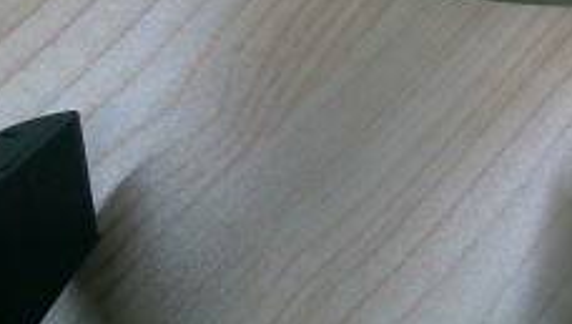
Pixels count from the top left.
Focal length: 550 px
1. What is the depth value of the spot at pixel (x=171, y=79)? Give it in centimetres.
11.0 cm.
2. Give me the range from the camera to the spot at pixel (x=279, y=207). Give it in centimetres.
10.0 cm.
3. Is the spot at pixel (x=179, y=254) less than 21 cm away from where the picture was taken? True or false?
True.
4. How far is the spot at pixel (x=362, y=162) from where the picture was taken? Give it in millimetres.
102 mm.
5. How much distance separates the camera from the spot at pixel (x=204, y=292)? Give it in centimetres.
9.5 cm.
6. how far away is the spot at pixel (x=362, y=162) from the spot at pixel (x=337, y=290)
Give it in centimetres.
2.4 cm.
